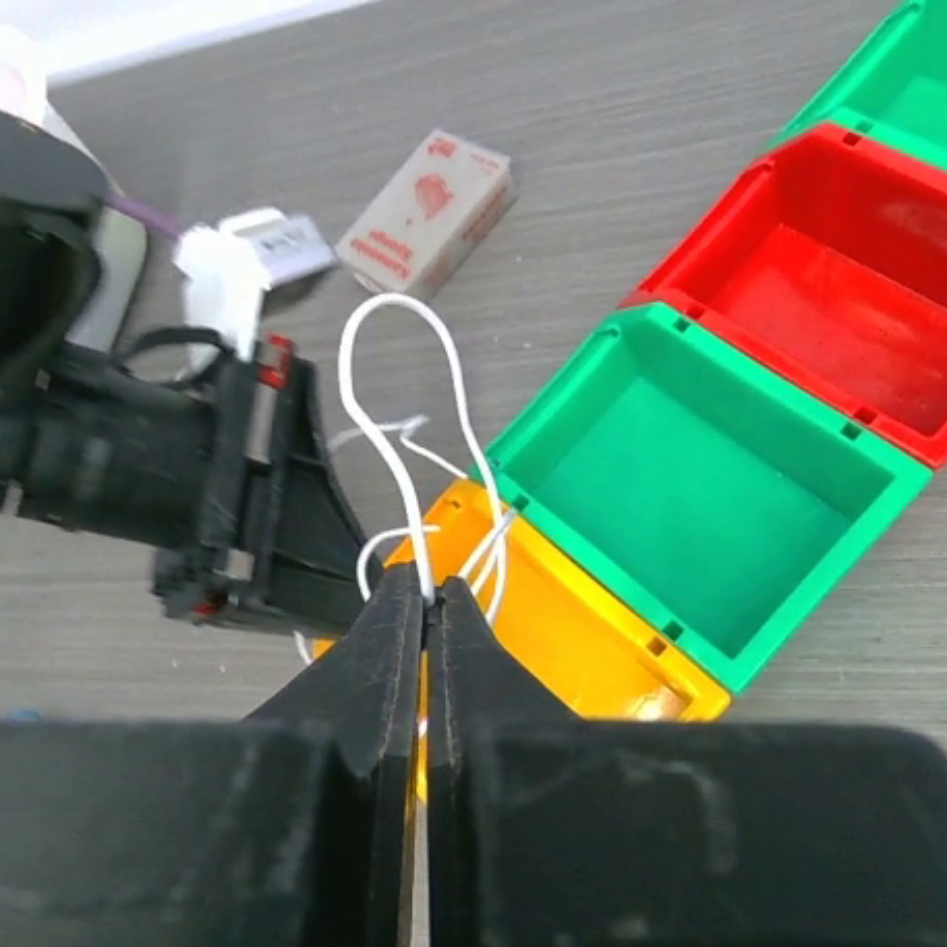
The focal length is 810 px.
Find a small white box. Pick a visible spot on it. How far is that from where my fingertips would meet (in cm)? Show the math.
Where the fingertips would meet: at (424, 594), depth ≈ 14.9 cm
Small white box: at (452, 187), depth ≈ 51.4 cm
Forward = object depth − fingertip depth = 51.4 − 14.9 = 36.5 cm
Right of the fingertips ≈ 1.1 cm
Down from the fingertips ≈ -21.4 cm
Distance = √(forward² + right² + down²) = √(36.5² + 1.1² + (-21.4)²) = 42.3 cm
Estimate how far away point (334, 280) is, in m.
0.555
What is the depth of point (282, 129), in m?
0.626
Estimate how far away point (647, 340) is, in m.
0.404
